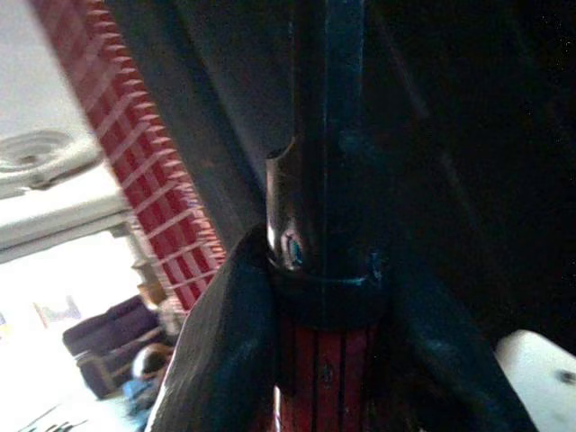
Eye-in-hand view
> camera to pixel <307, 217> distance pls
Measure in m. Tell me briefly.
Pixel <307, 217> sits 0.061 m from the camera.
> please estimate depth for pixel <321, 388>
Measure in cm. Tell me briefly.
Along the camera's viewing axis, pixel <321, 388> is 6.8 cm out.
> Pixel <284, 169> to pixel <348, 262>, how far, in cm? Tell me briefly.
In the real scene, pixel <284, 169> and pixel <348, 262> are separated by 1.9 cm, point to point.
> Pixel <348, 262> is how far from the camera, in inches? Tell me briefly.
Relative to the camera, pixel <348, 262> sits at a depth of 2.4 in.
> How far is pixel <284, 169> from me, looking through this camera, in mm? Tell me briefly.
The depth of pixel <284, 169> is 63 mm.
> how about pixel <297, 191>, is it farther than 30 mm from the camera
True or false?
True.
